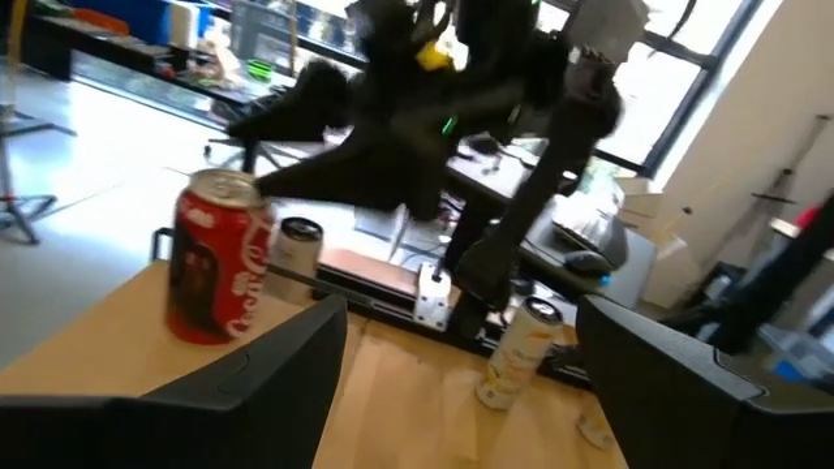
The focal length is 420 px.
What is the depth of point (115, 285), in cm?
161.8
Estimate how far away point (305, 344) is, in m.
0.078
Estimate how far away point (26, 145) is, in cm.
221.3
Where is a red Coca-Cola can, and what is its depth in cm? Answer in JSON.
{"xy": [224, 216], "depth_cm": 26.0}
